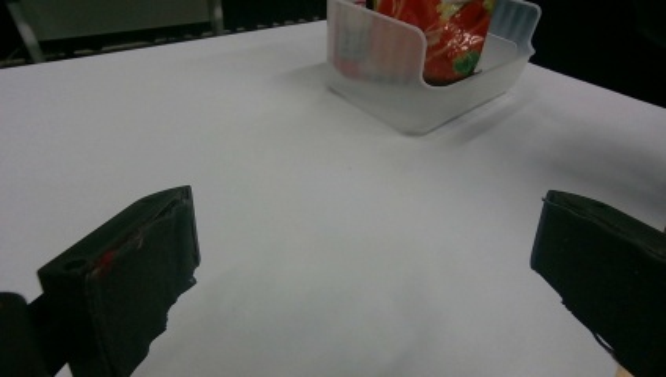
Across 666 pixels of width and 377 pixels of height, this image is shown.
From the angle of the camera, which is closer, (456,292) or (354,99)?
(456,292)

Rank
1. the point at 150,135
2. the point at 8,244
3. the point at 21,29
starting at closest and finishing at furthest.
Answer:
the point at 8,244
the point at 150,135
the point at 21,29

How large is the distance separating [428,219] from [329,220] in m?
0.069

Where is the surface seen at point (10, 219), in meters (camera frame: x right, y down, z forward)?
(-0.187, 0.017, 0.196)

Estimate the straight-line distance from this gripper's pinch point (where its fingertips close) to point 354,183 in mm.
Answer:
142

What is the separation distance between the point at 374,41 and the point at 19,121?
0.291 metres

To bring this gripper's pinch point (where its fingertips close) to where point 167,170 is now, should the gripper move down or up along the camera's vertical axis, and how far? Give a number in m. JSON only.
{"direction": "up", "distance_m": 0.021}

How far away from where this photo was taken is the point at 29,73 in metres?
0.326

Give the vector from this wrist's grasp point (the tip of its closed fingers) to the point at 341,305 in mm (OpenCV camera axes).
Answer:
(-5, 54, 65)

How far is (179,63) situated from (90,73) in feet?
0.283

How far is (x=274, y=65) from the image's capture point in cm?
40.5

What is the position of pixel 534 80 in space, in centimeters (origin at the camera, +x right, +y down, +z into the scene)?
(27.5, -14.8, 46.3)

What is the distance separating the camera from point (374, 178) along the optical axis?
261 mm

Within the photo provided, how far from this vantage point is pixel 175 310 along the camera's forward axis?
16.6cm

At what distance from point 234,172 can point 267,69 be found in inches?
7.45

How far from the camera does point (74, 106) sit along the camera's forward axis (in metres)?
0.293

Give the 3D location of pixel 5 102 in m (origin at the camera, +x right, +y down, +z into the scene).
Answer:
(-0.274, -0.072, 0.284)

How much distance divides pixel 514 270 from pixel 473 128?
0.176 m

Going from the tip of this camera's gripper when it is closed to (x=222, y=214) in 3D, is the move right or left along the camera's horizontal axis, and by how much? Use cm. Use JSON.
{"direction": "left", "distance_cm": 8.0}

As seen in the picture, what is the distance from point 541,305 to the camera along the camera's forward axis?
0.191m

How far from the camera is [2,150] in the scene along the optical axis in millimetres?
239

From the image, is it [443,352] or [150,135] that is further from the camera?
[150,135]

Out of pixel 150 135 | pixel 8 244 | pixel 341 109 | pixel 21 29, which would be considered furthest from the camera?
pixel 21 29

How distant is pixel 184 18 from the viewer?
5.429ft

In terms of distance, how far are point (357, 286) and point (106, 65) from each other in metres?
0.357

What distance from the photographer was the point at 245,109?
1.047 ft

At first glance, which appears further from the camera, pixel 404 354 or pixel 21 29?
pixel 21 29
